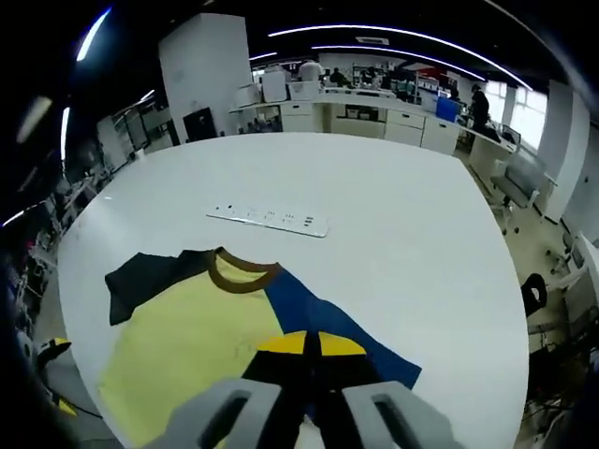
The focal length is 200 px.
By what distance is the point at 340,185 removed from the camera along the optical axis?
0.468 m

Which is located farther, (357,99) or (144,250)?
(357,99)

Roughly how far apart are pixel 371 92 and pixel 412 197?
15.180 feet

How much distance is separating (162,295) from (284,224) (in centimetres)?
27.8

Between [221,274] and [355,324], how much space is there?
224 millimetres

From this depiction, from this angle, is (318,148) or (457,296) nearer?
(457,296)

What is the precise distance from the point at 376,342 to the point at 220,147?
955 mm

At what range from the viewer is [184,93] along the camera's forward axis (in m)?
1.731

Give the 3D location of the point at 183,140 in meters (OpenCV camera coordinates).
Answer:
(-1.953, -1.579, 2.344)

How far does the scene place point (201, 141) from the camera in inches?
37.31

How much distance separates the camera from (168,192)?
21.63 inches

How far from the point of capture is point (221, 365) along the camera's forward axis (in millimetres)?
204

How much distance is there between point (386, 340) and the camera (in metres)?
0.224

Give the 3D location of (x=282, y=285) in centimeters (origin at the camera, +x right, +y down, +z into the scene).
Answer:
(-3.9, 6.6, 28.5)

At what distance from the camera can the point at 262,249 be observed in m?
0.347

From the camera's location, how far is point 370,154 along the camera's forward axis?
1.957 ft

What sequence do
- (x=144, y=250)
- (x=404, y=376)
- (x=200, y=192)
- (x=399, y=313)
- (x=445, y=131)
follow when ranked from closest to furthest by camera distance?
(x=404, y=376)
(x=399, y=313)
(x=144, y=250)
(x=200, y=192)
(x=445, y=131)
